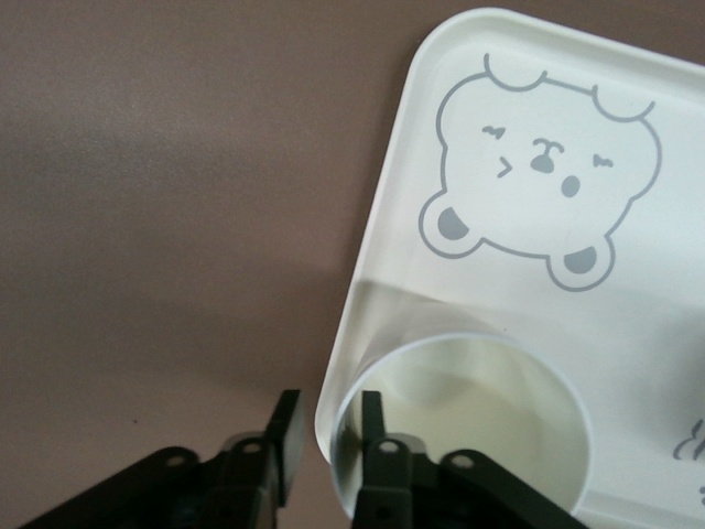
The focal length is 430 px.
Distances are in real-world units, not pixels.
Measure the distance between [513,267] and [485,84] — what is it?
3.25 inches

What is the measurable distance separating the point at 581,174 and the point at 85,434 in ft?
0.901

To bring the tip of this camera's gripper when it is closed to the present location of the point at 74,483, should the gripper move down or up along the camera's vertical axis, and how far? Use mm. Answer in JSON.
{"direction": "down", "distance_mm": 50}

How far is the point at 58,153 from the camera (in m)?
0.197

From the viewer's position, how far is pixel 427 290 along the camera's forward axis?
20.0 cm

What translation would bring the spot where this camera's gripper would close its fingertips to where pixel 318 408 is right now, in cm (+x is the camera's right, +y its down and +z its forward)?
(-0.7, 0.4, 3.9)

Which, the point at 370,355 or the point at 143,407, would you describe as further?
the point at 143,407

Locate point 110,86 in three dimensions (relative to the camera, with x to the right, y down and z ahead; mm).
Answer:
(-111, -83, 192)

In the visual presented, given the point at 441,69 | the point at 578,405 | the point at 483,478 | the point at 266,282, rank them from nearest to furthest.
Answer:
the point at 483,478 → the point at 578,405 → the point at 441,69 → the point at 266,282

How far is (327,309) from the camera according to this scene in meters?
0.206

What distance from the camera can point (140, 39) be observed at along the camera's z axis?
189 millimetres

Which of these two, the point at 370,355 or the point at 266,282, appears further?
the point at 266,282

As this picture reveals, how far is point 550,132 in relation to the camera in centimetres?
18.9

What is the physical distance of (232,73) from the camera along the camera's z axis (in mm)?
190

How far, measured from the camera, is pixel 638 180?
0.192 meters

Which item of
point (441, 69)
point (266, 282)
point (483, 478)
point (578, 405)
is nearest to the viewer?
point (483, 478)

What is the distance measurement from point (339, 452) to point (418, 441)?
0.043m

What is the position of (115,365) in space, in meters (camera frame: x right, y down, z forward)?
(-0.121, 0.048, 0.212)

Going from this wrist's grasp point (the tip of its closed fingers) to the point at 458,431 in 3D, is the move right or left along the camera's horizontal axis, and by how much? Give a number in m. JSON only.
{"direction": "right", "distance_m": 0.055}

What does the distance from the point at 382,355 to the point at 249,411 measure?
0.109 metres

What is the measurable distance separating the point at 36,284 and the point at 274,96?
5.81 inches

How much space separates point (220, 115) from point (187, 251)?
0.065 metres

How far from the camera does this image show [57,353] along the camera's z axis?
0.695 feet

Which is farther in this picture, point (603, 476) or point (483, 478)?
point (603, 476)

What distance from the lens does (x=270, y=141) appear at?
0.638 ft

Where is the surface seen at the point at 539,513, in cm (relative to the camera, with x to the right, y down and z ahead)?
(3.9, 5.2, 9.1)

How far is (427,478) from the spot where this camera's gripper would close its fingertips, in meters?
0.061
